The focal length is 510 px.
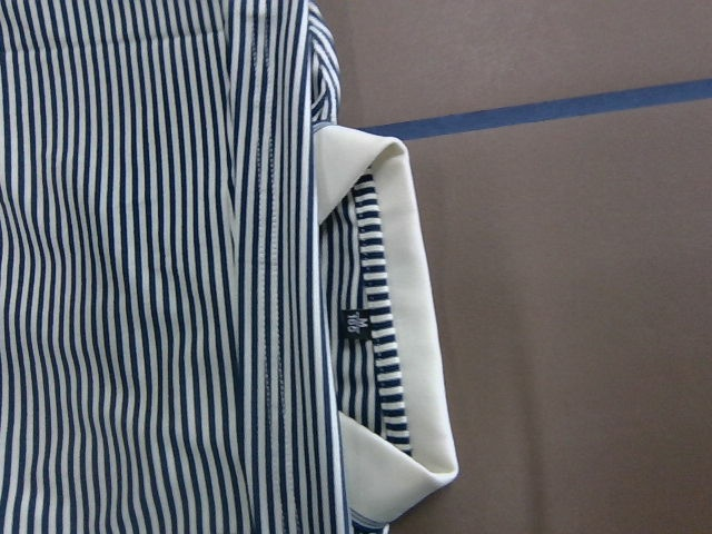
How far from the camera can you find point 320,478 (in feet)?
0.735

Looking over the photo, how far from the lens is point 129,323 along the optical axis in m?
0.249

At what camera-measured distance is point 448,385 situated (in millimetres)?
244

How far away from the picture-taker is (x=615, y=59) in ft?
0.848

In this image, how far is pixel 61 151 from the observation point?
0.266m

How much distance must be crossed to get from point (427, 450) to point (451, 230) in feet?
0.340

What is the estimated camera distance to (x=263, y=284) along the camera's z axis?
0.240m

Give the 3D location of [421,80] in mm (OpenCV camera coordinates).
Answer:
(33, -95, 264)

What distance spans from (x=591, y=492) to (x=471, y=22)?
236 millimetres

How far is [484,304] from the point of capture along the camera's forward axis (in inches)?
9.75

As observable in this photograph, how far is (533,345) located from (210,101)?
0.201 m

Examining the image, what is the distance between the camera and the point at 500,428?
24.0 centimetres

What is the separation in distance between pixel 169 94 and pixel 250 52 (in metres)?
0.048

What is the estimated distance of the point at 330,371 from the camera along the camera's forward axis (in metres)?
0.233

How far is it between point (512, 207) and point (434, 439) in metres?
0.117

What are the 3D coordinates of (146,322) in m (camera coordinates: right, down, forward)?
(-0.102, 0.027, 0.249)

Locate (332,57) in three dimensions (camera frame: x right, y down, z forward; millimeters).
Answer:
(-13, -105, 261)

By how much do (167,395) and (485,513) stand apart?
0.158 m

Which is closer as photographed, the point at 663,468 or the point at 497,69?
the point at 663,468
